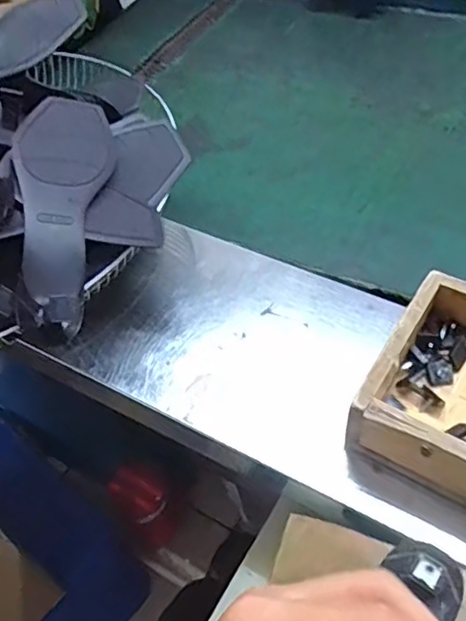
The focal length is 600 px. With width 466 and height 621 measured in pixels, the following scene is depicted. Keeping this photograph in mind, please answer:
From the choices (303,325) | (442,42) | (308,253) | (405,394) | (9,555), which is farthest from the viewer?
(442,42)

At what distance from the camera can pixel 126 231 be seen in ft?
1.666

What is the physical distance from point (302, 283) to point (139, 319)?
0.154 metres

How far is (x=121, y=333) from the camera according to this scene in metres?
0.548

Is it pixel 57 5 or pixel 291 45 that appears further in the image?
pixel 291 45

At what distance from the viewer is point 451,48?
843mm

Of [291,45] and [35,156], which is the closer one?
[35,156]

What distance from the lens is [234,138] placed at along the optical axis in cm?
77.8

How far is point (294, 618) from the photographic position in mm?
197

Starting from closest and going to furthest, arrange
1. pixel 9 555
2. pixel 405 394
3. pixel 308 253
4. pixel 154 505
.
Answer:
1. pixel 405 394
2. pixel 308 253
3. pixel 9 555
4. pixel 154 505

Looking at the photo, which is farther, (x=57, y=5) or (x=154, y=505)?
(x=154, y=505)

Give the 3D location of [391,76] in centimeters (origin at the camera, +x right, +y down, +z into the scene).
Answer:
(21.2, -31.2, 81.7)

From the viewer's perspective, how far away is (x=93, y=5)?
974mm

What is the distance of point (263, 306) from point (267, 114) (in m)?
0.360

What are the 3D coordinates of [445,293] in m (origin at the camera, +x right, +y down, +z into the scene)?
(0.170, -0.013, 0.483)

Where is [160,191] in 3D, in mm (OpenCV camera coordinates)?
(-66, -107, 544)

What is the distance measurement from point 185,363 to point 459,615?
0.926ft

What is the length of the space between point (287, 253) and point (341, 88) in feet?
1.019

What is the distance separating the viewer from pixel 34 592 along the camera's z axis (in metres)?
0.787

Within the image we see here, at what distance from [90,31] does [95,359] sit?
700 millimetres

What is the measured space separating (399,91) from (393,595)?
719 millimetres

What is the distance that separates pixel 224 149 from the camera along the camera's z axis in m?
0.758

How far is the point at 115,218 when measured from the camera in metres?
0.504
